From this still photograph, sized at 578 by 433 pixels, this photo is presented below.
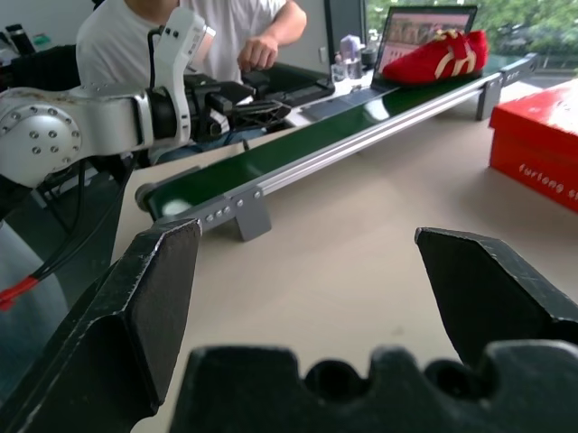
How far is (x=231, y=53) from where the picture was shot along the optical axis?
3.060ft

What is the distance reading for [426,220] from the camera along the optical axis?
1.348 ft

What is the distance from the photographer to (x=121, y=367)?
6.2cm

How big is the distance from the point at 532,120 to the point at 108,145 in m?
0.443

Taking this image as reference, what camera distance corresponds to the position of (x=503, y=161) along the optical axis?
0.446 meters

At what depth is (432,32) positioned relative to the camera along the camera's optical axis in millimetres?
779

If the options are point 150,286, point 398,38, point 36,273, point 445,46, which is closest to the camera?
point 150,286

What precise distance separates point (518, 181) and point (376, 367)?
18.79 inches

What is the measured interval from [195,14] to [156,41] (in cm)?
9.7

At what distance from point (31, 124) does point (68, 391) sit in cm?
29.3

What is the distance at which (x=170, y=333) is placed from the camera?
7.4 cm

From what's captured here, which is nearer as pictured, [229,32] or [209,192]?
[209,192]

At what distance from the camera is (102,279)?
65mm

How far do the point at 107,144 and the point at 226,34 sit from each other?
71.8 centimetres

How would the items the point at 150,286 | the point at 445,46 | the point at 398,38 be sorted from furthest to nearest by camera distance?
the point at 398,38, the point at 445,46, the point at 150,286

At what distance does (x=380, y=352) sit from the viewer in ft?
0.173

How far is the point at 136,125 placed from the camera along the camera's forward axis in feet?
1.112

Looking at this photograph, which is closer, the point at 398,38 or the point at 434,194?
the point at 434,194

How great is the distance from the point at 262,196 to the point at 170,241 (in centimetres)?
33.2

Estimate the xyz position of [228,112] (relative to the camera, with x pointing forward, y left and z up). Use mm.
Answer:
(383, 60, 111)

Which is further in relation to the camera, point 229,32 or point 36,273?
point 229,32

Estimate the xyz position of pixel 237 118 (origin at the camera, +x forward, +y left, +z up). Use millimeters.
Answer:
(400, 53, 109)

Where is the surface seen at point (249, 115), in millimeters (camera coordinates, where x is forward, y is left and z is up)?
(406, 39, 114)
